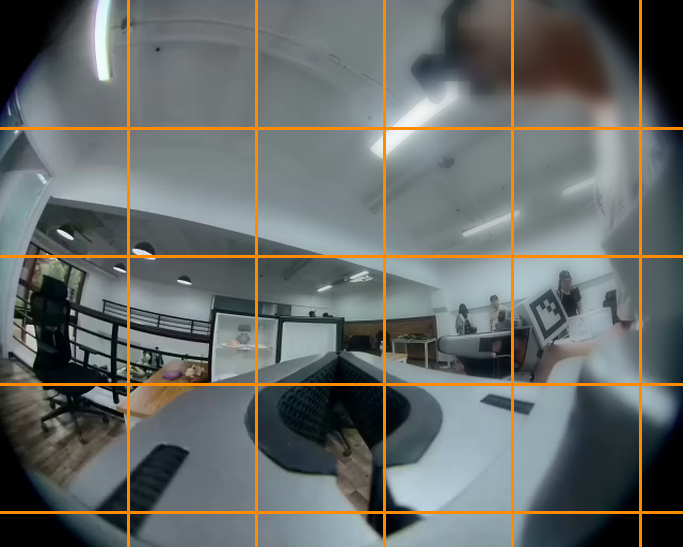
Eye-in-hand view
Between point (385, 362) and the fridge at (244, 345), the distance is 3.7 feet.
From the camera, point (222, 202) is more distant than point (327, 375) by 5.1 feet.
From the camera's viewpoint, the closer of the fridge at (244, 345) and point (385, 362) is point (385, 362).
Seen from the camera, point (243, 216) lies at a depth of 5.8 feet.
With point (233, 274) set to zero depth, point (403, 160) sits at -8.9 feet.
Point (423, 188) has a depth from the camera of 8.5 feet.
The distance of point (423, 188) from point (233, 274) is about 19.2 feet.
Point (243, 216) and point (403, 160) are 8.4 feet apart.
